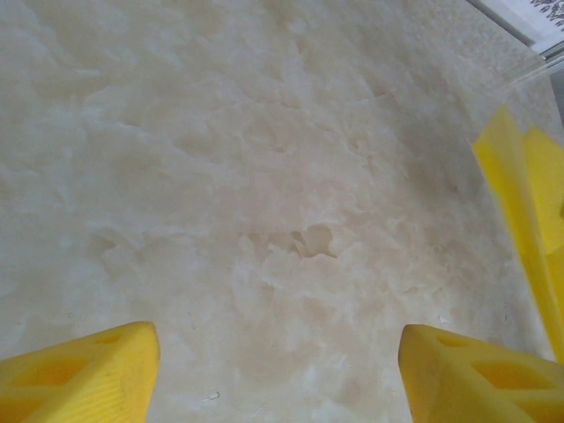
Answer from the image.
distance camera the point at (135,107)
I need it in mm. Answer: Approx. 223 mm.
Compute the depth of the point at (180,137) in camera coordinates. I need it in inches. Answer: Approx. 9.2 in.
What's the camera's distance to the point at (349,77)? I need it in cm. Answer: Approx. 34.5 cm.
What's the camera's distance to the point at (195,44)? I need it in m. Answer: Approx. 0.260 m.
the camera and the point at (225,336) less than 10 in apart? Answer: Yes.
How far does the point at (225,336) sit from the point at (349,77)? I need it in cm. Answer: Approx. 27.0 cm.
